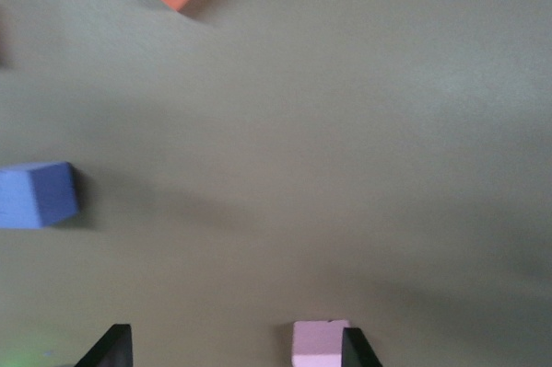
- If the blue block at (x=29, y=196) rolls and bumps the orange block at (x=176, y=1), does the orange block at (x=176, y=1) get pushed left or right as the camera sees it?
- Right
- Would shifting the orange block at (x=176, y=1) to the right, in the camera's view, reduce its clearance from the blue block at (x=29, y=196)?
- No
